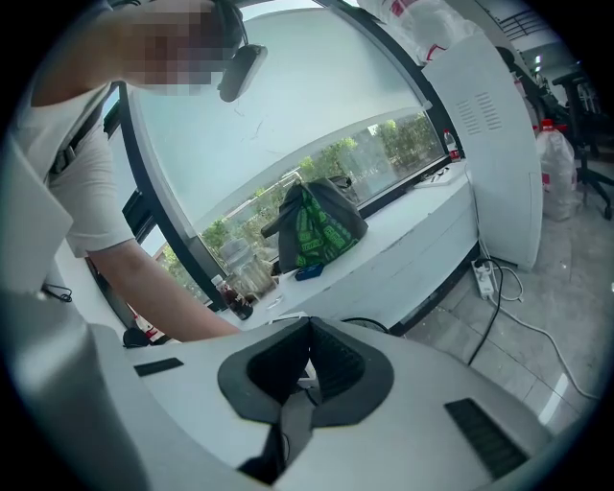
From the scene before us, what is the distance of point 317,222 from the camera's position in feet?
1.464

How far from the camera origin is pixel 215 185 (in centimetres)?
57.2

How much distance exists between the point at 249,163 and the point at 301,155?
23.9cm

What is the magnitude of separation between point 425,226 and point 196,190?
93.3 cm

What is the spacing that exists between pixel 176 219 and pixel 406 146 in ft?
4.383

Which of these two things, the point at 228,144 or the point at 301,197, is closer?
the point at 301,197

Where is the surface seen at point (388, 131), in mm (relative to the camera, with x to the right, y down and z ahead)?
(479, -687, 679)

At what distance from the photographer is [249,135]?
0.545 m

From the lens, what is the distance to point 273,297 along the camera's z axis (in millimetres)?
456

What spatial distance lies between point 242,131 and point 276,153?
203mm

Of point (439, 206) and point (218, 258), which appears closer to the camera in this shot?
point (439, 206)

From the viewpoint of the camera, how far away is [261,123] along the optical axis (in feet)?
1.768

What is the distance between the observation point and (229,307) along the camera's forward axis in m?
0.404

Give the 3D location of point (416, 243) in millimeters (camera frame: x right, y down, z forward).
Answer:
(324, -5, 376)

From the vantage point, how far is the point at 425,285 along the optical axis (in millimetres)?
425

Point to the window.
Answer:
[287,116]

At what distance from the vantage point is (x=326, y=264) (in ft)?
1.529

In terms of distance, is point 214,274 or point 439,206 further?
point 214,274
